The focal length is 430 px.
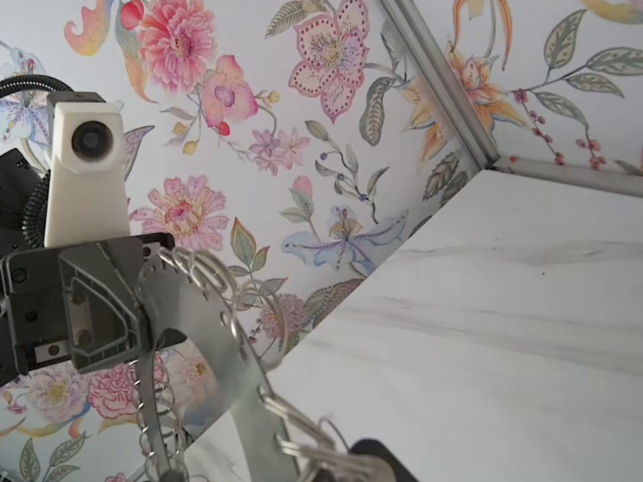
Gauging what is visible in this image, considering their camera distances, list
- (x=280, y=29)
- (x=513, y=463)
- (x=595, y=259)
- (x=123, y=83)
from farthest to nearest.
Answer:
1. (x=280, y=29)
2. (x=123, y=83)
3. (x=595, y=259)
4. (x=513, y=463)

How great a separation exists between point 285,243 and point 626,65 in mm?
491

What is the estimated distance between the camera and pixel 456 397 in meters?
0.511

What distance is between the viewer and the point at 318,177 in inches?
29.88

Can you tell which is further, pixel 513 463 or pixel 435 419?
pixel 435 419

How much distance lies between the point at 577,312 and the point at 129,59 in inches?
25.55

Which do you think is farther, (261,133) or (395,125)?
(395,125)

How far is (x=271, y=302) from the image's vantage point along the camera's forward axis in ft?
2.554

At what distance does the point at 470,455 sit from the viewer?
45.6 cm

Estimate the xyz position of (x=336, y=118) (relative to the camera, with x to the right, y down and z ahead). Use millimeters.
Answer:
(18, -195, 744)

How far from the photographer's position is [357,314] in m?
0.715

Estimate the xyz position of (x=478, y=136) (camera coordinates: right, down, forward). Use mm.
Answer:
(261, -169, 808)

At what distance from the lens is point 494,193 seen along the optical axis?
0.734 meters

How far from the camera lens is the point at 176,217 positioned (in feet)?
2.253

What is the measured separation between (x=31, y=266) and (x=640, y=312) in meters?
0.528

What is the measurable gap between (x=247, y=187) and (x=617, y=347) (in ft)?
1.673

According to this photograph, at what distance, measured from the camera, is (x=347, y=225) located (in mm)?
801
